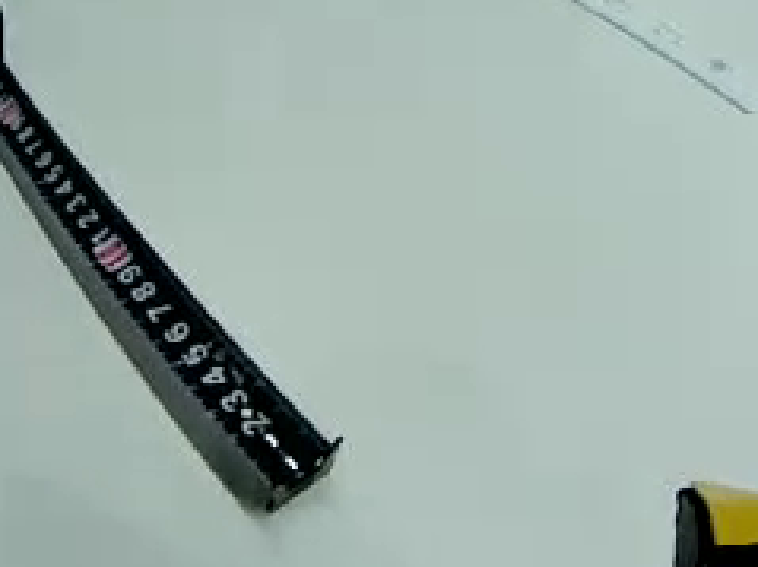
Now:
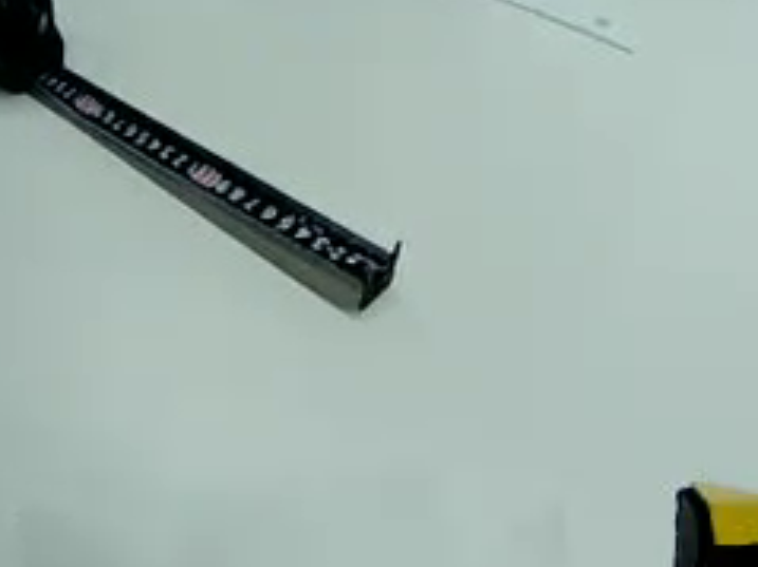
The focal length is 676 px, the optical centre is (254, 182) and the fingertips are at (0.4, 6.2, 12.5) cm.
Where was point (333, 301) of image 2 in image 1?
[234, 490]
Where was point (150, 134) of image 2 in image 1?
[63, 171]
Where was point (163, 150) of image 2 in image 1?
[72, 199]
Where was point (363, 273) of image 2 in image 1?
[281, 466]
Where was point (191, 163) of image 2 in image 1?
[101, 227]
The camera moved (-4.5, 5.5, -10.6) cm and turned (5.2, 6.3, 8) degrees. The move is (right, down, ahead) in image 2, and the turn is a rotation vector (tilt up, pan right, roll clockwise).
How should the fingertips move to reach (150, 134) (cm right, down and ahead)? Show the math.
Same point in image 1: (63, 171)
Lens distortion: small
Without the rotation = (63, 171) rotated by (-5.2, -6.3, -8) degrees = (-16, 266)
Shift in x = -16 − 150 = -166 px
Pixels from centre = -16 − 254 = -270 px
Depth = (focal length × move right − pixels from centre × move ahead) / shift = (676 × (-4.5) − (-270) × (-10.6)) / (-166) = (-3042 − 2862) / (-166) = -5904 / (-166) = 35.6 cm
Right of the camera = (x − centre x) × depth / focal length = (150 − 254) × 35.6 / 676 = -5.5 cm
Down from the camera = (y − centre y) × depth / focal length = (134 − 182) × 35.6 / 676 = -2.5 cm
Offset = (right, down, depth) − fingertips = (-5.5, -2.5, 35.6) − (0.4, 6.2, 12.5) = (-5.9, -8.7, 23.1) cm
Between the fingers? no
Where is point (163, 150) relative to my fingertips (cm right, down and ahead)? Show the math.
Same point in image 1: (72, 199)
Lens distortion: small
Without the rotation = (72, 199) rotated by (-5.2, -6.3, -8) degrees = (-3, 294)
Shift in x = -3 − 163 = -166 px
Pixels from centre = -3 − 254 = -257 px
Depth = (focal length × move right − pixels from centre × move ahead) / shift = (676 × (-4.5) − (-257) × (-10.6)) / (-166) = (-3042 − 2724.2) / (-166) = -5766.2 / (-166) = 34.7 cm
Right of the camera = (x − centre x) × depth / focal length = (163 − 254) × 34.7 / 676 = -4.7 cm
Down from the camera = (y − centre y) × depth / focal length = (150 − 182) × 34.7 / 676 = -1.6 cm
Offset = (right, down, depth) − fingertips = (-4.7, -1.6, 34.7) − (0.4, 6.2, 12.5) = (-5.1, -7.8, 22.2) cm
Between the fingers? no
